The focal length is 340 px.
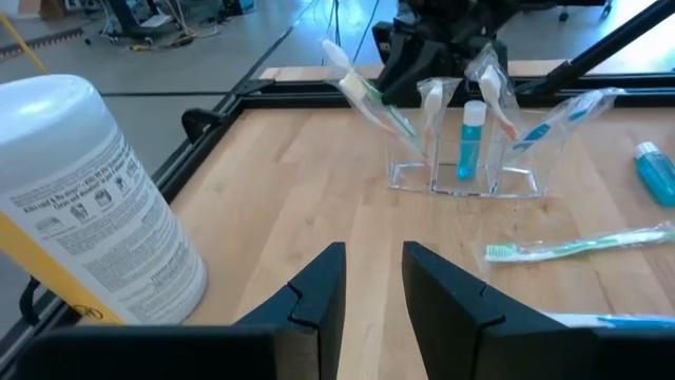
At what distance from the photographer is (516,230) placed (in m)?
0.356

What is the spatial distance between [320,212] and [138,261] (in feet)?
0.656

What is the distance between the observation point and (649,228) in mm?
336

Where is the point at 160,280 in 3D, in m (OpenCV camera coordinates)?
(-0.151, 0.073, 0.285)

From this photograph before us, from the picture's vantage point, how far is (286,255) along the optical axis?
0.368 m

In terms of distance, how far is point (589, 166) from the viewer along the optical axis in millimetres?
414

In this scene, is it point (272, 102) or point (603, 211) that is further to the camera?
point (272, 102)

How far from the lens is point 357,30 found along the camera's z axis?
10.860 ft

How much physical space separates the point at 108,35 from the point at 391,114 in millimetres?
4915

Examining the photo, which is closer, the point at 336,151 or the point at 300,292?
the point at 300,292

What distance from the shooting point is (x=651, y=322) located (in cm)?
26.4

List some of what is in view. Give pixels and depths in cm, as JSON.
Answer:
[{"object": "teal tube", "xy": [470, 143], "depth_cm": 38.7}]

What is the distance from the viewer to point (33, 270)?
23.8 centimetres

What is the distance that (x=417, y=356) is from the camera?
10.82 inches

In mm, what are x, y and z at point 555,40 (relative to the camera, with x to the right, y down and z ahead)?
(1748, -1242, 2746)

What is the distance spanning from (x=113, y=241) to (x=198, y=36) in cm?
432.1

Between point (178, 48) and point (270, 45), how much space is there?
1.103 meters
